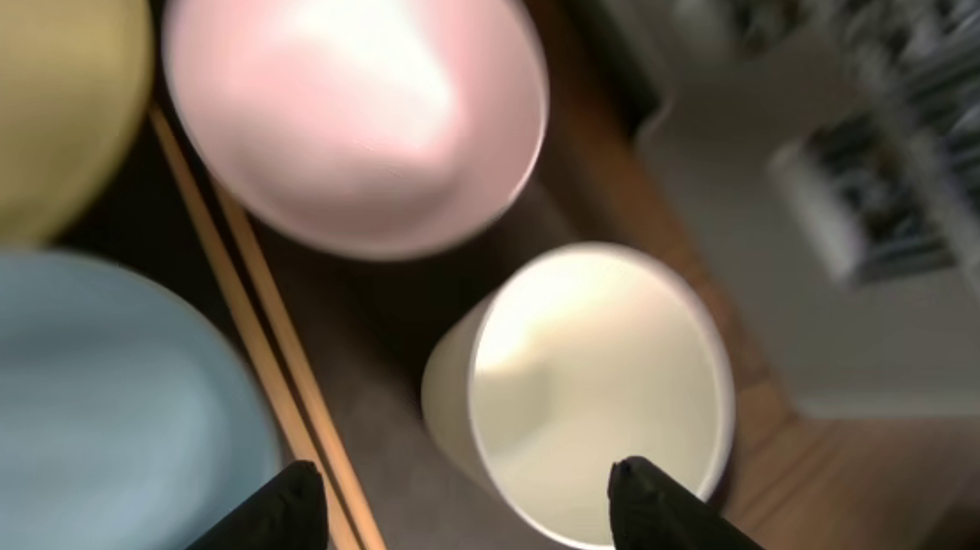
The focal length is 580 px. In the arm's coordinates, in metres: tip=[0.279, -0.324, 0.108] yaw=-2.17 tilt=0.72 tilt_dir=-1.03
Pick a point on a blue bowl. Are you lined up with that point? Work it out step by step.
Blue bowl: at (87, 437)
Where the gripper would land if lowered straight down: (344, 438)
Offset right in the image ≈ -0.080 m
Offset up in the image ≈ 0.001 m
Image right, in the arm's axes = (cos(yaw), sin(yaw)) = (cos(-2.17), sin(-2.17)) = (-0.564, -0.826)
Image up, in the arm's axes = (-sin(yaw), cos(yaw)) = (0.826, -0.564)
Move = offset right · image right + offset up · image up = -0.080 · (-0.564, -0.826) + 0.001 · (0.826, -0.564) = (0.046, 0.066) m
Target = tip + move = (0.279, -0.324) + (0.046, 0.066) = (0.325, -0.258) m
Distance to move = √(0.046² + 0.066²) = 0.080 m
Lined up (within 0.02 m)? 0.080 ≥ 0.02, so no
